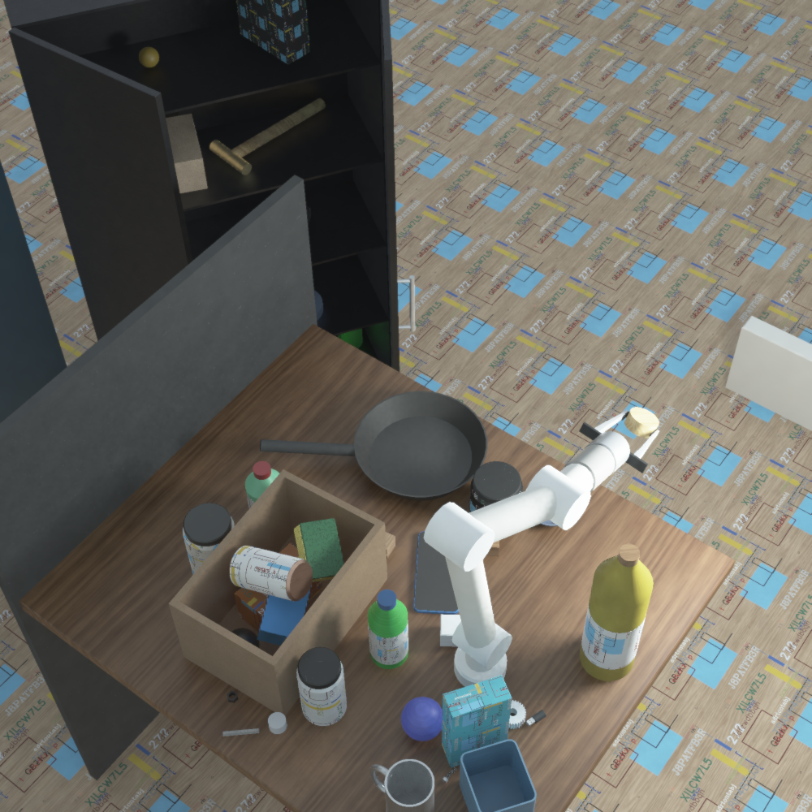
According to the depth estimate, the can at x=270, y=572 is 2.04 meters from the camera.
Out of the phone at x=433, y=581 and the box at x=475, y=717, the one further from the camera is the phone.
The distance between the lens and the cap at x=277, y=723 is 2.06 meters.
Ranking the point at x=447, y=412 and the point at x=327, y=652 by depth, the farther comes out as the point at x=447, y=412.
